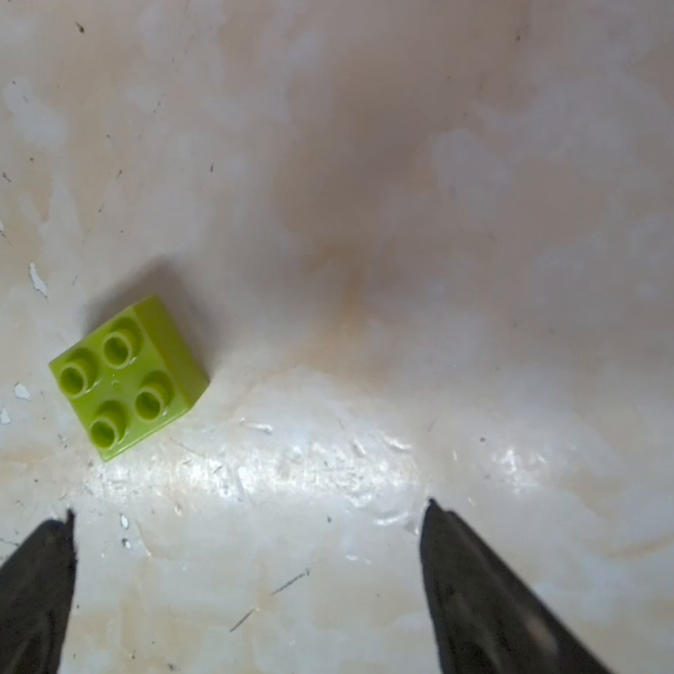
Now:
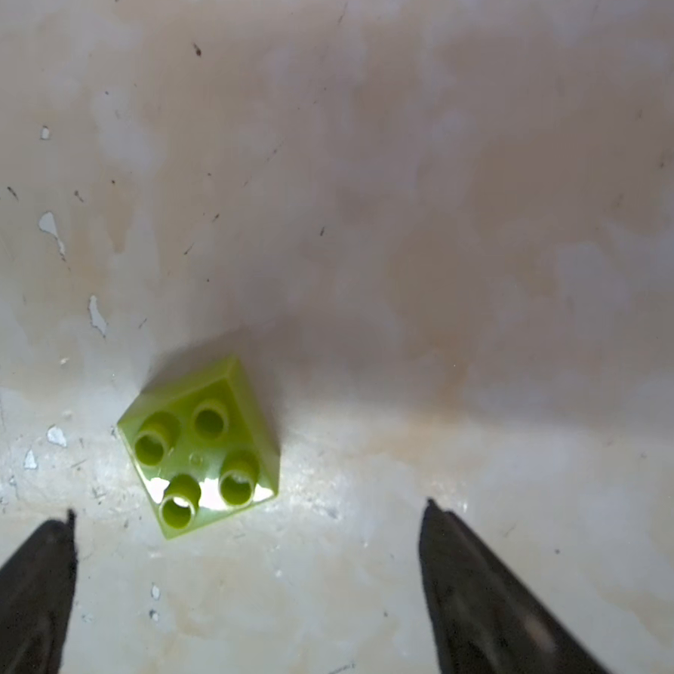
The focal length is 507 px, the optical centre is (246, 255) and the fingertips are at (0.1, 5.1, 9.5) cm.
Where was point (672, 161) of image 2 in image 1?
[528, 31]
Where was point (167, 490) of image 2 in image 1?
[95, 415]
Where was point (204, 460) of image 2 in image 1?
[124, 386]
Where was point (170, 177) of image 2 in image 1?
[76, 145]
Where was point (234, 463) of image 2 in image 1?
[147, 384]
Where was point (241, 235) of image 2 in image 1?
[143, 185]
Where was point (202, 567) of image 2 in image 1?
[160, 494]
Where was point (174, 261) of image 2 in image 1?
[91, 219]
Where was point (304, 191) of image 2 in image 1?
[190, 134]
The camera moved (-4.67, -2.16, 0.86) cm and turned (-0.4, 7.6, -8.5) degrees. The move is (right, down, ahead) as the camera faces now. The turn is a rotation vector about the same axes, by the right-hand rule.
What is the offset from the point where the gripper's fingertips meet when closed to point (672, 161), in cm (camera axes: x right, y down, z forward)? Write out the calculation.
Match in image 1: (528, 31)
Lens distortion: small
Corrected for the turn = (528, 31) rotated by (0.4, -7.6, 8.5) degrees = (474, 78)
Parallax in x = 474 - 672 = -198 px
Pixels from centre = 474 - 246 = 228 px
Depth = (focal length * move right - pixels from centre * move ahead) / parallax = (507 * (-4.67) - 228 * 0.86) / (-198) = (-2367.69 - 196.08) / (-198) = -2563.77 / (-198) = 12.9 cm
Right of the camera ≈ 10.9 cm
Down from the camera ≈ -2.2 cm
From the fingertips = (right, down, depth) - fingertips = (10.9, -2.2, 12.9) - (0.1, 5.1, 9.5) = (10.8, -7.3, 3.4) cm
If I closed now, would that point be between the fingertips? no
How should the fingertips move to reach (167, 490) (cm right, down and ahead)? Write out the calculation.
Match in image 1: (95, 415)
Lens distortion: small
Corrected for the turn = (95, 415) rotated by (0.4, -7.6, 8.5) degrees = (-5, 389)
Parallax in x = -5 - 167 = -172 px
Pixels from centre = -5 - 246 = -251 px
Depth = (focal length * move right - pixels from centre * move ahead) / parallax = (507 * (-4.67) - (-251) * 0.86) / (-172) = (-2367.69 - (-215.86)) / (-172) = -2151.83 / (-172) = 12.5 cm
Right of the camera ≈ -1.9 cm
Down from the camera ≈ 5.4 cm
From the fingertips = (right, down, depth) - fingertips = (-1.9, 5.4, 12.5) - (0.1, 5.1, 9.5) = (-2.0, 0.3, 3.0) cm
If I closed now, would that point be between the fingertips? no
